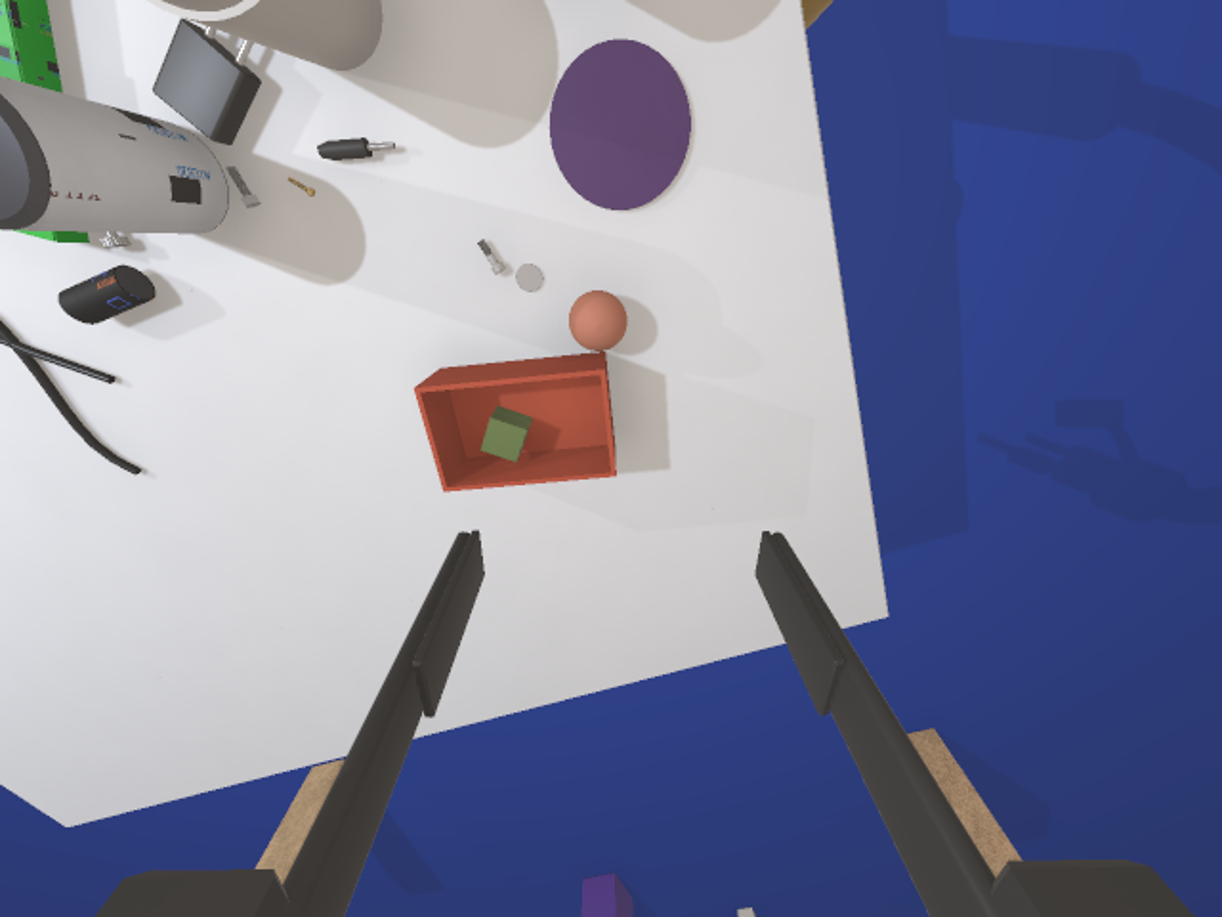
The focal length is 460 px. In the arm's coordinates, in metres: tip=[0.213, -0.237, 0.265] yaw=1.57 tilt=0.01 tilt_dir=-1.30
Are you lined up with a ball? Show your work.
Ball: at (598, 319)
Spot straight below the gripper: (612, 340)
Gap right in the image ≈ -0.010 m
Gap up in the image ≈ 0.014 m
Image right, in the arm's axes = (cos(yaw), sin(yaw)) = (cos(1.57), sin(1.57)) = (0.001, 1.000)
Image up, in the arm's axes = (-sin(yaw), cos(yaw)) = (-1.000, 0.001)
Move = gap right · image right + gap up · image up = -0.010 · (0.001, 1.000) + 0.014 · (-1.000, 0.001) = (-0.014, -0.010) m
Target = tip + move = (0.213, -0.237) + (-0.014, -0.010) = (0.199, -0.247) m
Distance to move = √((-0.014)² + (-0.010)²) = 0.017 m
Lined up (within 0.02 m)? 0.017 < 0.02, so yes
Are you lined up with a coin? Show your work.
Coin: at (529, 277)
Spot straight below the gripper: (612, 340)
Gap right in the image ≈ -0.061 m
Gap up in the image ≈ 0.038 m
Image right, in the arm's axes = (cos(yaw), sin(yaw)) = (cos(1.57), sin(1.57)) = (0.001, 1.000)
Image up, in the arm's axes = (-sin(yaw), cos(yaw)) = (-1.000, 0.001)
Move = gap right · image right + gap up · image up = -0.061 · (0.001, 1.000) + 0.038 · (-1.000, 0.001) = (-0.038, -0.061) m
Target = tip + move = (0.213, -0.237) + (-0.038, -0.061) = (0.175, -0.298) m
Distance to move = √((-0.038)² + (-0.061)²) = 0.072 m
Lined up (within 0.02 m)? 0.072 ≥ 0.02, so no
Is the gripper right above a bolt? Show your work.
Bolt: at (491, 258)
Spot straight below the gripper: (612, 340)
Gap right in the image ≈ -0.087 m
Gap up in the image ≈ 0.051 m
Image right, in the arm's axes = (cos(yaw), sin(yaw)) = (cos(1.57), sin(1.57)) = (0.001, 1.000)
Image up, in the arm's axes = (-sin(yaw), cos(yaw)) = (-1.000, 0.001)
Move = gap right · image right + gap up · image up = -0.087 · (0.001, 1.000) + 0.051 · (-1.000, 0.001) = (-0.051, -0.087) m
Target = tip + move = (0.213, -0.237) + (-0.051, -0.087) = (0.162, -0.324) m
Distance to move = √((-0.051)² + (-0.087)²) = 0.101 m
Lined up (within 0.02 m)? 0.101 ≥ 0.02, so no
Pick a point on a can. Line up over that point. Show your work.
Can: at (102, 169)
Spot straight below the gripper: (612, 340)
Gap right in the image ≈ -0.264 m
Gap up in the image ≈ 0.093 m
Image right, in the arm's axes = (cos(yaw), sin(yaw)) = (cos(1.57), sin(1.57)) = (0.001, 1.000)
Image up, in the arm's axes = (-sin(yaw), cos(yaw)) = (-1.000, 0.001)
Move = gap right · image right + gap up · image up = -0.264 · (0.001, 1.000) + 0.093 · (-1.000, 0.001) = (-0.093, -0.264) m
Target = tip + move = (0.213, -0.237) + (-0.093, -0.264) = (0.120, -0.501) m
Distance to move = √((-0.093)² + (-0.264)²) = 0.280 m
Lined up before moving (within 0.02 m)? 0.280 ≥ 0.02, so no
